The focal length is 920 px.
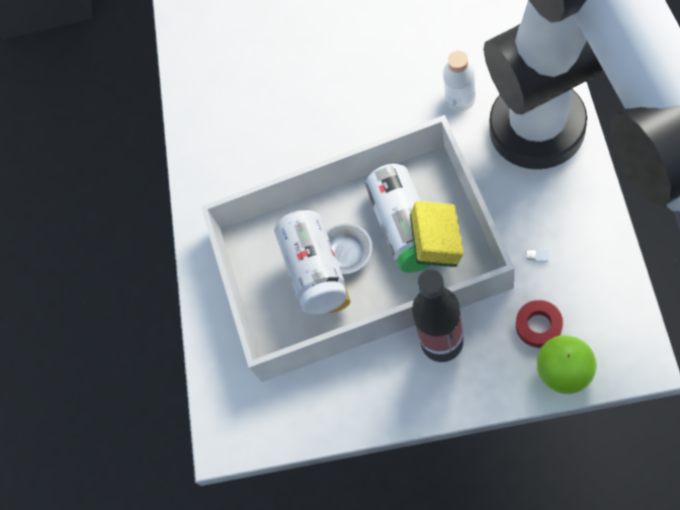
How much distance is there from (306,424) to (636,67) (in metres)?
0.643

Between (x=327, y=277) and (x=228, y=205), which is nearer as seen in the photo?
(x=327, y=277)

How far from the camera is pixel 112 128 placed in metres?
2.651

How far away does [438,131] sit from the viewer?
135.1cm

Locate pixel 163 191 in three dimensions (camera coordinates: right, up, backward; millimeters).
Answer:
(-489, 175, -2539)

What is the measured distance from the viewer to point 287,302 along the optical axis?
4.379 feet

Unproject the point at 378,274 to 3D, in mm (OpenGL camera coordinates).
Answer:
(57, -29, -1329)

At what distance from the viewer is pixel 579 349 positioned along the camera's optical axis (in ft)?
3.849

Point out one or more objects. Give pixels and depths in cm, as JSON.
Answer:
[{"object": "jar", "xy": [395, 211], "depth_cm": 129.1}, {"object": "bottle", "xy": [437, 318], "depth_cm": 112.2}, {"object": "sponge", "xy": [435, 234], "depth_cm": 123.0}]

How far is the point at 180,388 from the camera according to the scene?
230.4 centimetres

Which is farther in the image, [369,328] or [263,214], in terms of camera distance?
[263,214]

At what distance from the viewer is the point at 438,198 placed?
1361mm

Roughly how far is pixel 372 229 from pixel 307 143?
188mm

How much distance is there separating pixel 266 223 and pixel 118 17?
1671mm

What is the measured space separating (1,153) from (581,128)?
1902mm

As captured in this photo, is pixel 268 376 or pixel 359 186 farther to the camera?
pixel 359 186

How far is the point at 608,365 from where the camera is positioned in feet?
4.026

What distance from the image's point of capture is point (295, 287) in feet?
4.031
